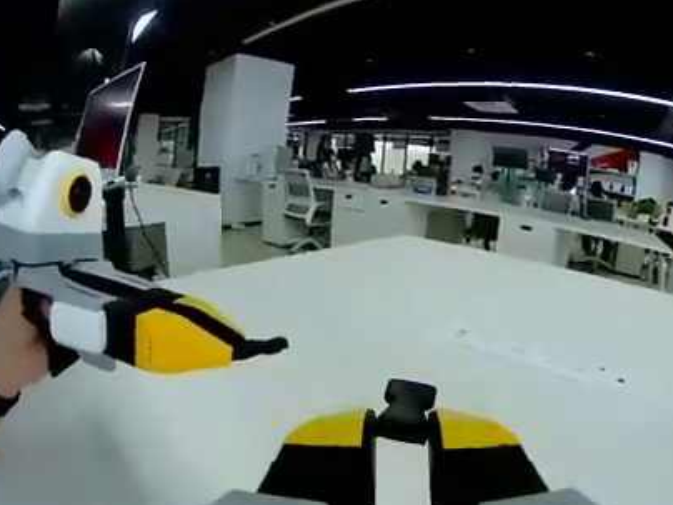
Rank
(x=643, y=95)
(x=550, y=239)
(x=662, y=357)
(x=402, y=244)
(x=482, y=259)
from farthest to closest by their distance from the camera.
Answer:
(x=643, y=95), (x=550, y=239), (x=402, y=244), (x=482, y=259), (x=662, y=357)

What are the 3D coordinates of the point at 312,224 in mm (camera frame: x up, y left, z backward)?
(283, 246, -3530)

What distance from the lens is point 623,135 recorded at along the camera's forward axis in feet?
11.946

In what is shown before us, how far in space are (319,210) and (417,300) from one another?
3120mm

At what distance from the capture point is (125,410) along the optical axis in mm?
267

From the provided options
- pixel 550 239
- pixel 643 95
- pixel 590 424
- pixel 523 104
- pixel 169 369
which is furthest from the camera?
pixel 523 104

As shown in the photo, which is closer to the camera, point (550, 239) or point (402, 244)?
point (402, 244)

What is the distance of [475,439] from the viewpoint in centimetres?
8.3

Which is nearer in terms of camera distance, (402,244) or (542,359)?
(542,359)

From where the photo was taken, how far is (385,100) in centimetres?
477.6

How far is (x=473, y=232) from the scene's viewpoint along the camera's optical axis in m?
2.793

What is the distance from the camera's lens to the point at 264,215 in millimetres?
4164

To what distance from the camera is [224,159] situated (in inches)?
184.89

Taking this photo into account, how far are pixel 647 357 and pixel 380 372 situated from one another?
399 mm

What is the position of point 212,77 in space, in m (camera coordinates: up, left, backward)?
(2.719, 2.073, -4.849)

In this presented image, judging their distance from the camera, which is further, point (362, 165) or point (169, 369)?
point (362, 165)

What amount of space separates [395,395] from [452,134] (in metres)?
4.875

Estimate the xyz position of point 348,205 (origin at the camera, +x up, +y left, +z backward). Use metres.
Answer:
(0.423, -0.109, -3.182)

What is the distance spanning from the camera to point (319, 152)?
504.3cm

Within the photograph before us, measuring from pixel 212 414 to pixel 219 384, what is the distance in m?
0.049

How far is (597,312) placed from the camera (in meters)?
0.530

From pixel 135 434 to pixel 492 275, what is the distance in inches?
30.02

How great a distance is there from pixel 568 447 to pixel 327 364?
26.9cm
